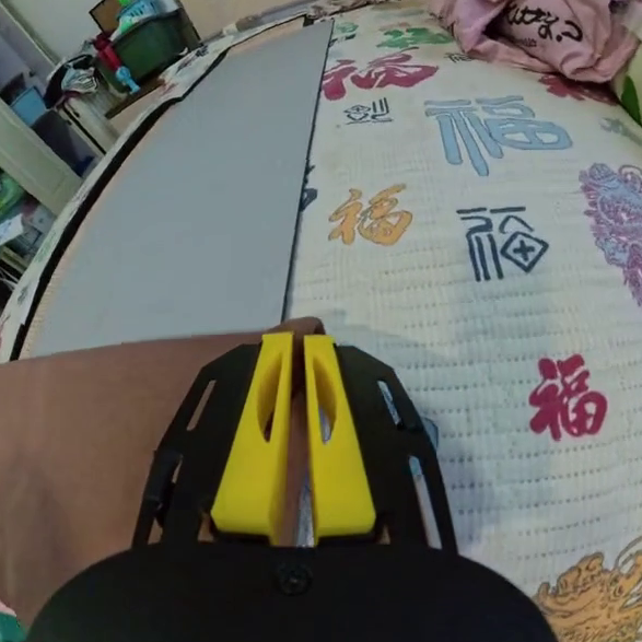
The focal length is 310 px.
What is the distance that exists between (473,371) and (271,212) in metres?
0.26

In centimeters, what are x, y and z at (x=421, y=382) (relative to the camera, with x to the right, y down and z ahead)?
(6.9, 4.1, 20.4)

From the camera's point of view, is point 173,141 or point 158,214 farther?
point 173,141

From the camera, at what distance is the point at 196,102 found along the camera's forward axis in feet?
2.46

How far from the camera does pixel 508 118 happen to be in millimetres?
307

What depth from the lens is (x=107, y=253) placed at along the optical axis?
1.400ft

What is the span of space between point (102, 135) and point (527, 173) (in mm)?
2788

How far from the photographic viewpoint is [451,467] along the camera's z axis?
173mm

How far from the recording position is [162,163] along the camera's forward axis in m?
0.54

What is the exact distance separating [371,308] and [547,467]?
0.17m

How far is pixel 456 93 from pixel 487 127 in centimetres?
11.0

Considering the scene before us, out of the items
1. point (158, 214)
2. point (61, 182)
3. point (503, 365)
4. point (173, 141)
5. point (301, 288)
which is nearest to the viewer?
point (503, 365)

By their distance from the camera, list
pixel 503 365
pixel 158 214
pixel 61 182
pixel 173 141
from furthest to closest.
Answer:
pixel 61 182 → pixel 173 141 → pixel 158 214 → pixel 503 365

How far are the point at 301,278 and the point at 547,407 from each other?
217 mm

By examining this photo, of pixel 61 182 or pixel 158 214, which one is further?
pixel 61 182

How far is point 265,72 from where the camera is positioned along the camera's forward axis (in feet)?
2.20

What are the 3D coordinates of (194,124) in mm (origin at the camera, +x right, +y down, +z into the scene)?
(-286, -471, 614)

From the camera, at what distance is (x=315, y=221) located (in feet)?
1.00

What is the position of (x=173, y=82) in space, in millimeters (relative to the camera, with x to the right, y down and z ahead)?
(-731, -1270, 1238)

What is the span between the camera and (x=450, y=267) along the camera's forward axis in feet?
0.78

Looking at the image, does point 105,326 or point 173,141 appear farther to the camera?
point 173,141

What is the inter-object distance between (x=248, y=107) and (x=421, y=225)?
505mm

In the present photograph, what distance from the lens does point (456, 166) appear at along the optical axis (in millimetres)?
288
